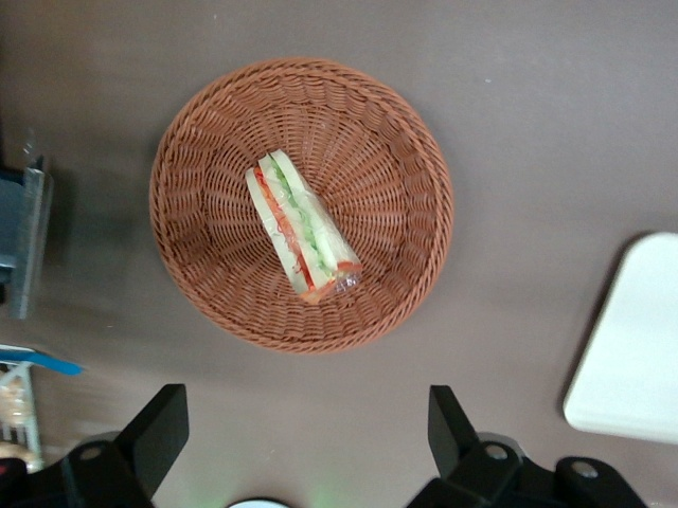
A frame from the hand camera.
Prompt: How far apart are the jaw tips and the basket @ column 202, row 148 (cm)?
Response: 31.6 centimetres

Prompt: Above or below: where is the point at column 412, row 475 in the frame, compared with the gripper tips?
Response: below

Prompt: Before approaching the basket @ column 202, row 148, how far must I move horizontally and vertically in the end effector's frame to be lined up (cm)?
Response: left: 12.4 centimetres, then up: 12.0 centimetres

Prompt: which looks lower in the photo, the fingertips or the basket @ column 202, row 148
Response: the fingertips

